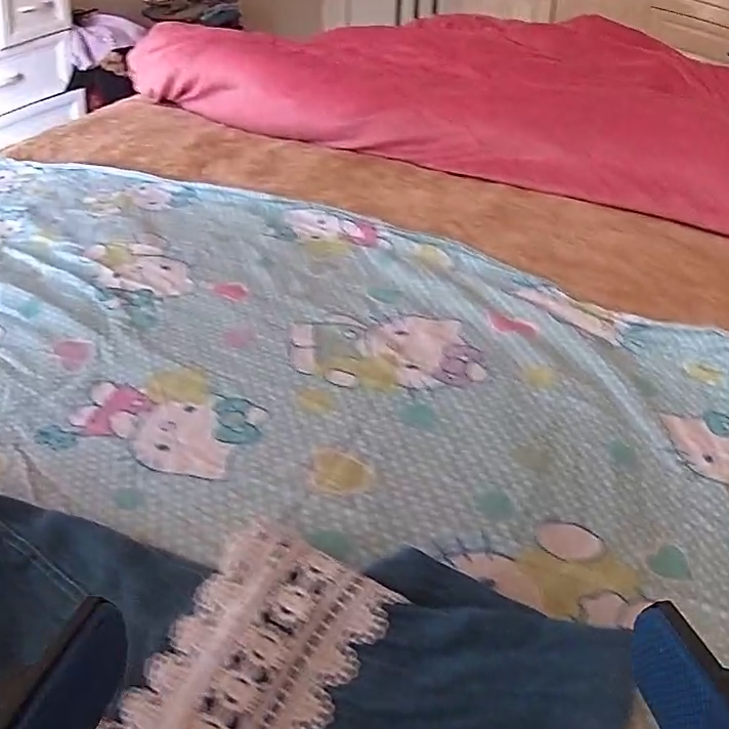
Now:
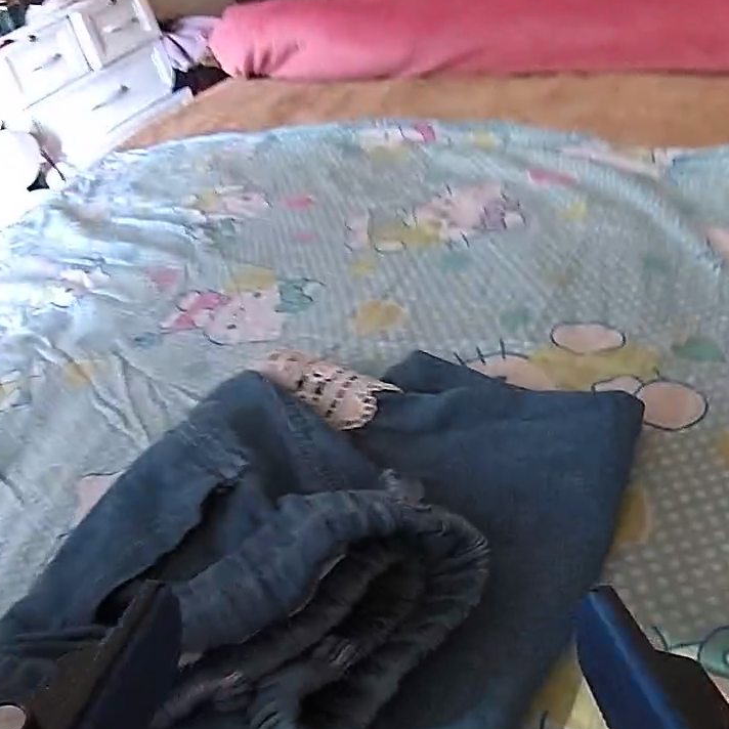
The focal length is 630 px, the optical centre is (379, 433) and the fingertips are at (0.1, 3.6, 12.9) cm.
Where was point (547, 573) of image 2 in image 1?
out of view
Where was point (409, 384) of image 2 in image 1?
[409, 590]
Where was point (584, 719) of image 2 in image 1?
out of view
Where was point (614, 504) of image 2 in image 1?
out of view
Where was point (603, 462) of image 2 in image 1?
[613, 699]
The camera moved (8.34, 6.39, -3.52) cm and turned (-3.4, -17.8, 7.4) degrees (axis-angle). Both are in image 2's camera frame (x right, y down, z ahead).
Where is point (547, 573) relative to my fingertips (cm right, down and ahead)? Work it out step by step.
Match in image 1: out of view, so can't triangulate
Depth ≈ 19.8 cm
Right of the camera ≈ 5.5 cm
Down from the camera ≈ 4.6 cm
From the fingertips = (right, down, depth) − fingertips = (5.5, 4.6, 19.8) − (0.1, 3.6, 12.9) = (5.4, 1.0, 6.9) cm
Would the fingertips close on that exact spot? no
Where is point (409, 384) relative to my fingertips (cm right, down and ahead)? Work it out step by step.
Match in image 1: (409, 590)
Lens distortion: small
Corrected for the turn = (409, 590) rotated by (3.4, 17.8, -7.4) degrees = (632, 542)
Shift in x = 632 − 409 = 223 px
Pixels from centre = 632 − 379 = 253 px
Depth = (focal length × move right − pixels from centre × move ahead) / shift = (630 × 8.34 − 253 × (-3.52)) / 223 = (5254.2 − (-890.56)) / 223 = 6144.76 / 223 = 27.6 cm
Right of the camera = (x − centre x) × depth / focal length = (409 − 379) × 27.6 / 630 = 1.3 cm
Down from the camera = (y − centre y) × depth / focal length = (384 − 433) × 27.6 / 630 = -2.1 cm
From the fingertips = (right, down, depth) − fingertips = (1.3, -2.1, 27.6) − (0.1, 3.6, 12.9) = (1.2, -5.7, 14.7) cm
Would the fingertips close on that exact spot? no
